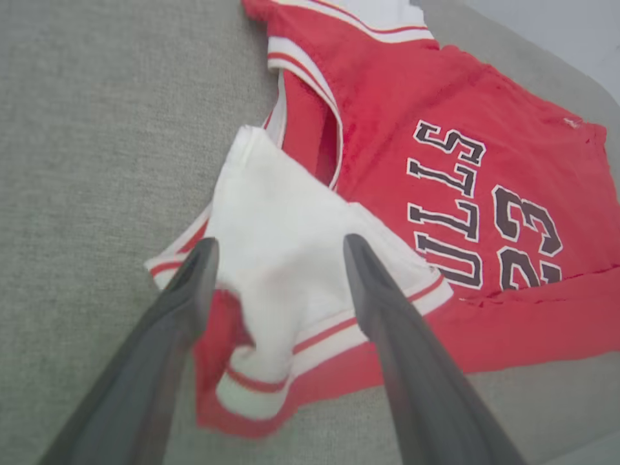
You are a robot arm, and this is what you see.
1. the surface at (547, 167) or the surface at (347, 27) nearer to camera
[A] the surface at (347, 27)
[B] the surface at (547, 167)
A
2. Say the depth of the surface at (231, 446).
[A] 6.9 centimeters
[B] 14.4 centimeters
B
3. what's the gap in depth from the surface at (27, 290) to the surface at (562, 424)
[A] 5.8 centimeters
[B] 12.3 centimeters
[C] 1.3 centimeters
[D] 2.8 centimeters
B
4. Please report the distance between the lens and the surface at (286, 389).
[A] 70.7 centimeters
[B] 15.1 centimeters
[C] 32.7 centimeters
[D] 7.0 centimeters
B
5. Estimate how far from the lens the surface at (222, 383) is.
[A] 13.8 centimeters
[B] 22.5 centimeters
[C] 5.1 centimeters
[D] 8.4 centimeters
A
